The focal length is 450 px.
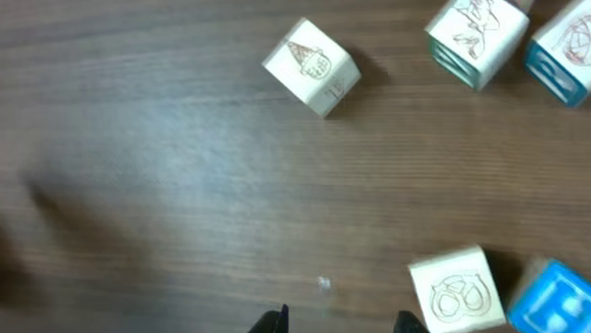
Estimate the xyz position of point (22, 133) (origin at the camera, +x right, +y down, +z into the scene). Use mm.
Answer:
(-166, -20, 291)

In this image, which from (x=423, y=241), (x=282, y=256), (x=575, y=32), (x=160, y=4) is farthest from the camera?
(x=160, y=4)

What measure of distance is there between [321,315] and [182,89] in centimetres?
14.4

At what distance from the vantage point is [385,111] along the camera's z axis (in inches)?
8.65

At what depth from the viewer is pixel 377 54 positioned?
0.737ft

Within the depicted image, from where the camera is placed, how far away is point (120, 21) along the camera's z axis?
0.278 m

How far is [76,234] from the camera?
269 mm

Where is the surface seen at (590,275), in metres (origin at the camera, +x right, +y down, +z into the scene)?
(0.128, 0.048, 0.181)

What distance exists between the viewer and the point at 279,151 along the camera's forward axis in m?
0.235

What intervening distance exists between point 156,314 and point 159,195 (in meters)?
0.063

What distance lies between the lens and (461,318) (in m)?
0.169

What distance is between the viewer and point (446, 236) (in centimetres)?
20.3

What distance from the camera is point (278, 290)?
0.740ft

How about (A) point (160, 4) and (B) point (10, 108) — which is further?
(B) point (10, 108)

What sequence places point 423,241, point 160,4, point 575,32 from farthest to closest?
point 160,4 > point 423,241 > point 575,32

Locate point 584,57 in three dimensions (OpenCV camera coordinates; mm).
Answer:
(115, -43, 167)

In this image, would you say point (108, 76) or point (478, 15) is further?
point (108, 76)

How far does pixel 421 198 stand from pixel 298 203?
0.061m

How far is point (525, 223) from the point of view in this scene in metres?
0.192

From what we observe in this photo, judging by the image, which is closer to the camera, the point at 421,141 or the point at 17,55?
the point at 421,141

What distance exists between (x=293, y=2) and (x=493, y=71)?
0.112m

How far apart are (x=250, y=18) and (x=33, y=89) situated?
0.147 m

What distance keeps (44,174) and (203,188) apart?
0.106 meters
